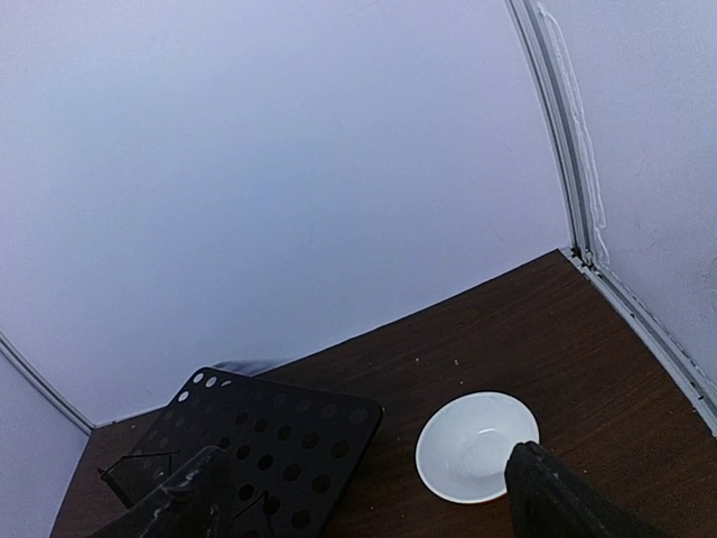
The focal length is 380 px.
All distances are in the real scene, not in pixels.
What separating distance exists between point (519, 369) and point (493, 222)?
0.22 m

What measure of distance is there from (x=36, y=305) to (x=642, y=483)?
3.185 ft

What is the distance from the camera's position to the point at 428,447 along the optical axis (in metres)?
0.34

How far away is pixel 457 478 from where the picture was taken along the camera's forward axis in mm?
321

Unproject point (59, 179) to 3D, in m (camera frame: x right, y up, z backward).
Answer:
(-0.473, 0.135, -0.450)

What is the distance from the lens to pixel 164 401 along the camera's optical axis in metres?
0.69

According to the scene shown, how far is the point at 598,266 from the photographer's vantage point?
1.655 ft

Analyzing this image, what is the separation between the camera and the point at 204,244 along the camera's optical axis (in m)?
0.52

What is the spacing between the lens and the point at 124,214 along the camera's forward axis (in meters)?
0.49

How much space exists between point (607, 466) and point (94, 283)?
0.76 meters

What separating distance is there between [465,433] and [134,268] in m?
0.53

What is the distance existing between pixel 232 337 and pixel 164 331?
0.13 meters

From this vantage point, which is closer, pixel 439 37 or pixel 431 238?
pixel 439 37

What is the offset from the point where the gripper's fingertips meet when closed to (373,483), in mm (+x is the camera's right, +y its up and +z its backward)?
(10, -189, -288)

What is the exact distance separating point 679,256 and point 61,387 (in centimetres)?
116.3

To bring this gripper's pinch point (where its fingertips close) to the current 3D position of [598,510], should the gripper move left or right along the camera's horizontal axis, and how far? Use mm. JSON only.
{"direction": "right", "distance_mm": 43}

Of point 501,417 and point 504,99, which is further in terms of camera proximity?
point 504,99

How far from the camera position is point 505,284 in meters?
0.54

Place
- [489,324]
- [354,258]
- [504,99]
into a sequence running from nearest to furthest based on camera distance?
[504,99]
[489,324]
[354,258]

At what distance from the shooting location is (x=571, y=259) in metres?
0.53

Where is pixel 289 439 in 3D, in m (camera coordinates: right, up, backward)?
(-0.088, -0.205, -0.413)

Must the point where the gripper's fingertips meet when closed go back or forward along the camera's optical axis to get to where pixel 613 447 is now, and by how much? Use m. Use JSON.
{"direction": "forward", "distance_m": 0.192}

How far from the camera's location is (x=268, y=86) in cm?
42.2

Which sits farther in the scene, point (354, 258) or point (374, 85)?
point (354, 258)

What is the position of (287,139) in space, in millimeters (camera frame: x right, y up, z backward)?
(-96, 160, -457)

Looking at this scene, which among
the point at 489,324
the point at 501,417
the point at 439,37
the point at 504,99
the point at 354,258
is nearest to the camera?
the point at 501,417

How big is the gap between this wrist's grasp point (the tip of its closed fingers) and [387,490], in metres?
0.33
